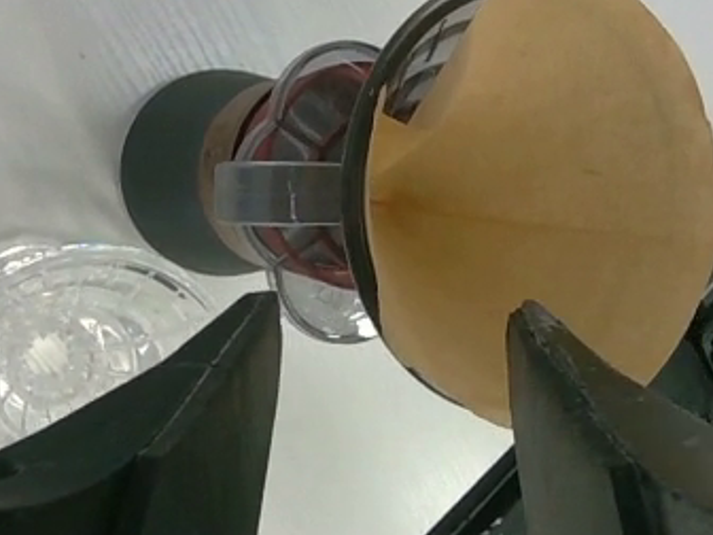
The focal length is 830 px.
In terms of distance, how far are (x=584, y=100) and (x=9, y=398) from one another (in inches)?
9.98

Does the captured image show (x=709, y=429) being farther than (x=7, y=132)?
No

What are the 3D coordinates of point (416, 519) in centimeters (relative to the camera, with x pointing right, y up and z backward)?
(3.2, -13.3, -45.0)

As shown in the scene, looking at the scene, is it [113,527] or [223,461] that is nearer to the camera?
[113,527]

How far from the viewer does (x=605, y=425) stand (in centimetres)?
8.9

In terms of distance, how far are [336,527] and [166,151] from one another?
0.21 meters

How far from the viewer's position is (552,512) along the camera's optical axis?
0.357 feet

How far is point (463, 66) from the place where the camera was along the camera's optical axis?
0.17 m

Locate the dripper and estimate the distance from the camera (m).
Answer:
(293, 179), 0.175 m

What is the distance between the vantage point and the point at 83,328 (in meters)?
0.35

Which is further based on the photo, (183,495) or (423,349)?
(423,349)

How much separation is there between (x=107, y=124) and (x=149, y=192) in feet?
0.11

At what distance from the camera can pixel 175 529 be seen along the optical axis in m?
0.09

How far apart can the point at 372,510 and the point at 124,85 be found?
243mm

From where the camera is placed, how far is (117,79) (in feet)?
1.13

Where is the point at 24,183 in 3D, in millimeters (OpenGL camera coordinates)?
(-132, 34, -332)

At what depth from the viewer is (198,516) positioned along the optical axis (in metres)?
0.10

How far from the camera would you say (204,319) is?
1.238ft
